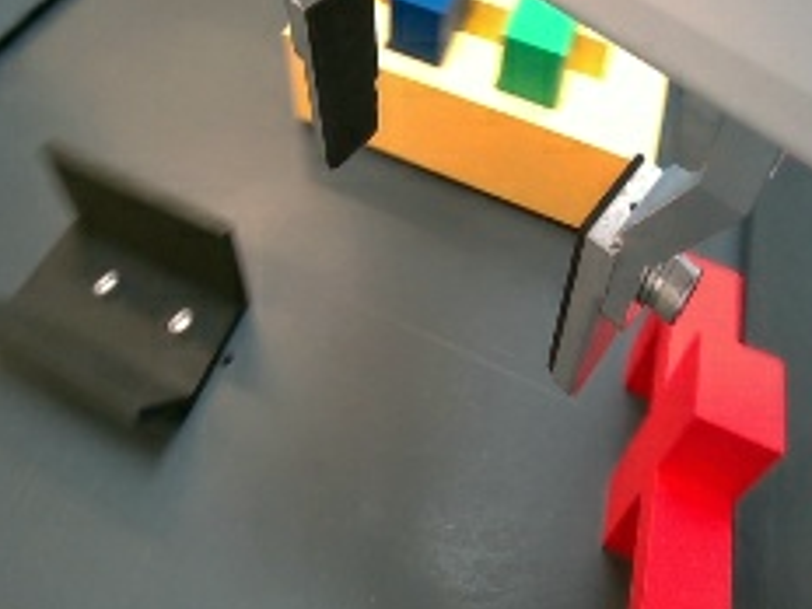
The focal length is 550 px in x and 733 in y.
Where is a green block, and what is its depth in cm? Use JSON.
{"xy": [537, 33], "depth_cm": 30.8}
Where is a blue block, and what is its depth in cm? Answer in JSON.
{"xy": [425, 1], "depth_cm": 31.6}
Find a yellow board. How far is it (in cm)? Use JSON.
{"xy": [453, 120], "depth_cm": 33.8}
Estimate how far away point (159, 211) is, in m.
0.288
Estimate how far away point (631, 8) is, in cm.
6.7
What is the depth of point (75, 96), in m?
0.389
